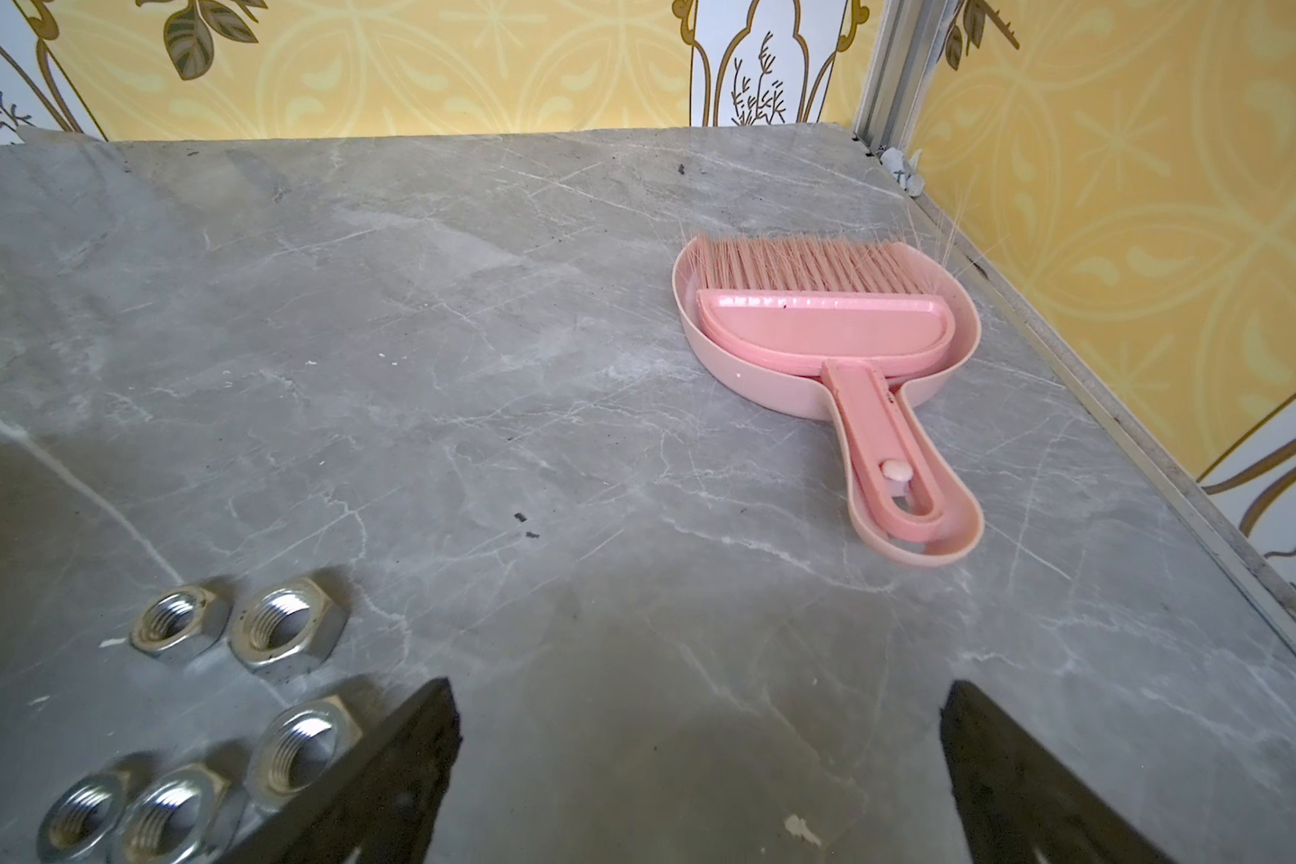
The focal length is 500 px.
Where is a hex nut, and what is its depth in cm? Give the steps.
Location: (177, 629)
Edge pixels: (146, 606), (216, 641)
Size in pixels = sqrt((216 - 146)^2 + (641 - 606)^2) = 78 px
True size ≈ 2.3 cm
Distance from the camera = focal length * true size / size in pixels = 500 * 2.3 / 78 = 14.7 cm
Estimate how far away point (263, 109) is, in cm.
37.5
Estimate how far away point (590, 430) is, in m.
0.215
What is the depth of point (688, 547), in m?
0.184
